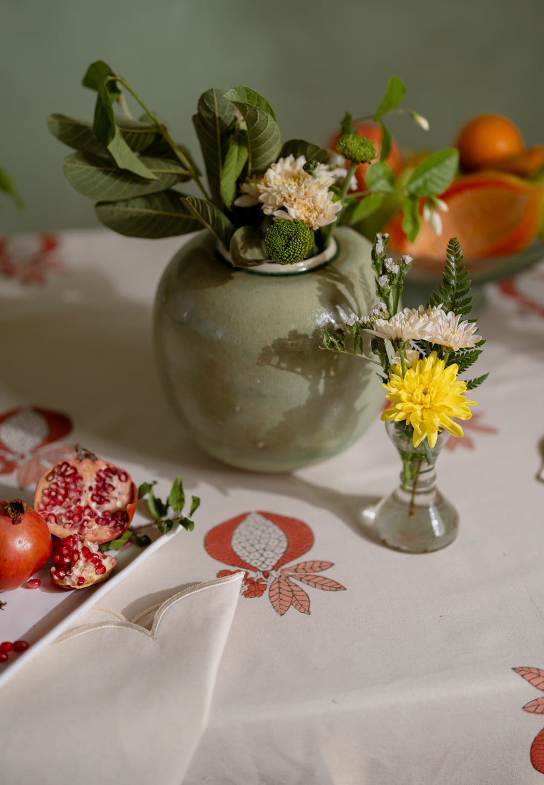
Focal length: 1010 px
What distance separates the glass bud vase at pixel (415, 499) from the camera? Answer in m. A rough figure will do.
0.80 metres
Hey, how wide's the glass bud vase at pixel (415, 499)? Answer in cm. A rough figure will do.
5 centimetres
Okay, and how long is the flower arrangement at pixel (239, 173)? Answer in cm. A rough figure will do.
29 centimetres
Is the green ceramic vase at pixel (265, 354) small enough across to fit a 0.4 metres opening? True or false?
true
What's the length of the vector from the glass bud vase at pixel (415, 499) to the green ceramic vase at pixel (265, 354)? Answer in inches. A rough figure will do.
6 inches
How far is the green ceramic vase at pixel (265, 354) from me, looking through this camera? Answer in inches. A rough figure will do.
31 inches
